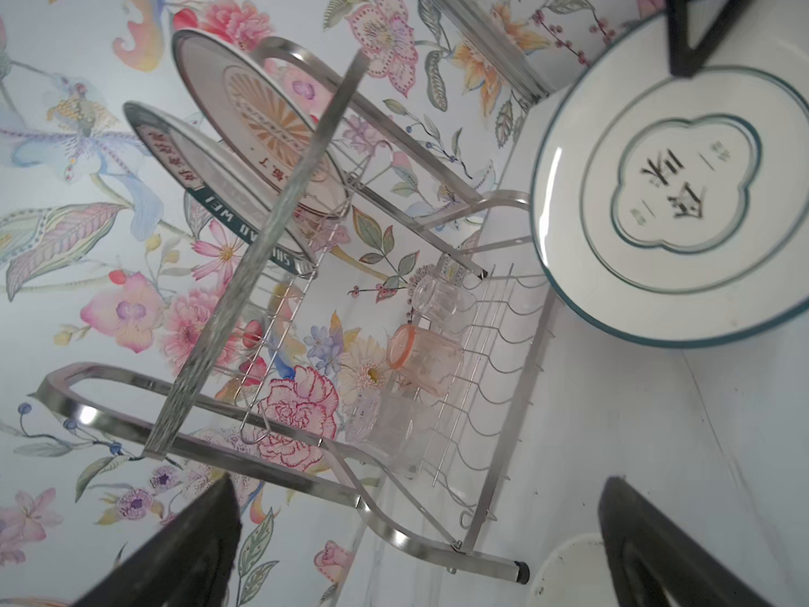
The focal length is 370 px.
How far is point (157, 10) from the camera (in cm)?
51.6
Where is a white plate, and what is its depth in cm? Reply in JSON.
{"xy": [719, 193], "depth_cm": 22.5}
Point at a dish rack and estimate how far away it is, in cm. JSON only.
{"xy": [507, 364], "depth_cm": 48.5}
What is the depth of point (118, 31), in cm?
49.5
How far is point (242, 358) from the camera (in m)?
0.56
